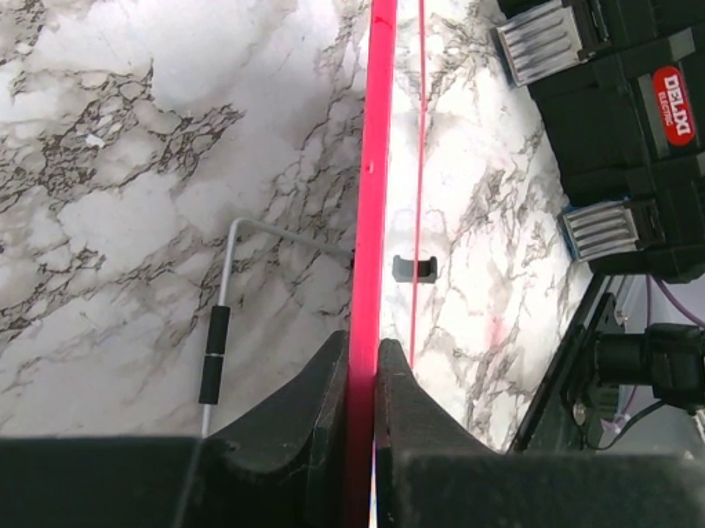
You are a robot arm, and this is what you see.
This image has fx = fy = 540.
[request] How far do you reckon the surface at 461,383 is from the surface at 213,171? In m, please. Just the number.
[reply] 0.275
[request] From the camera, how far is the surface at 660,57? In m, please. Just the number.
[reply] 0.490
[request] which is nearer, the surface at 494,332 or the surface at 101,102
[reply] surface at 101,102
[request] please estimate depth for the surface at 461,383
In m, please. Just the number.
[reply] 0.460
[request] Let me check the distance from the surface at 671,273 to the surface at 522,367. In m, please. Just the number.
[reply] 0.221
[request] Need the farther of the surface at 522,367 and the surface at 213,171 from the camera.
[reply] surface at 522,367
[request] Compute the depth of the surface at 671,273 in camera coordinates. In m, please. Just the number.
[reply] 0.592
[request] In three-dimensional space, how far apart are the surface at 660,57 and the surface at 494,332? In m, please. Just the number.
[reply] 0.300
